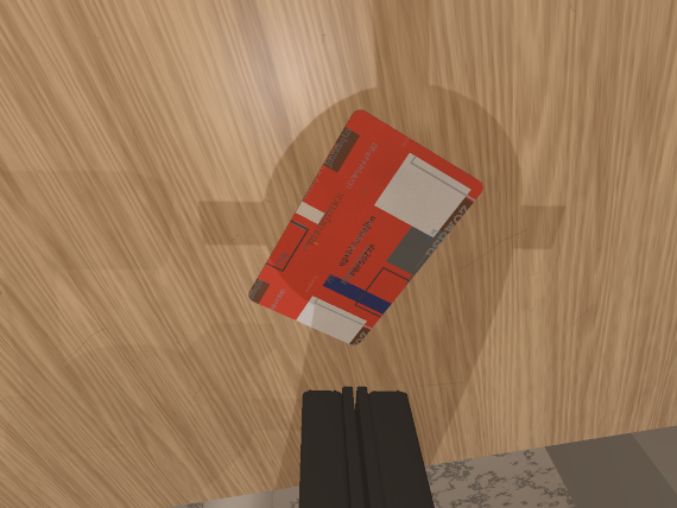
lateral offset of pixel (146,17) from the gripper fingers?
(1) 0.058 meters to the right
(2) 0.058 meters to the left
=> (2) 0.058 meters to the left
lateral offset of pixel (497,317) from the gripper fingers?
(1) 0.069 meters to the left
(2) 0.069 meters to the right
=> (2) 0.069 meters to the right
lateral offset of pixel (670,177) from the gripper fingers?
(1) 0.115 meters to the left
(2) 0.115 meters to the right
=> (2) 0.115 meters to the right
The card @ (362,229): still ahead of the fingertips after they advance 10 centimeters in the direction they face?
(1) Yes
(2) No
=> (2) No
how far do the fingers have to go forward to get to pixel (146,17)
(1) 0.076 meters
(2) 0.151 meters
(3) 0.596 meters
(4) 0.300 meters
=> (1) 0.076 meters
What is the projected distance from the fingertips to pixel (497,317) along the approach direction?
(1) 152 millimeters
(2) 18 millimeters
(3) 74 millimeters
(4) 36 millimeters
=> (3) 74 millimeters
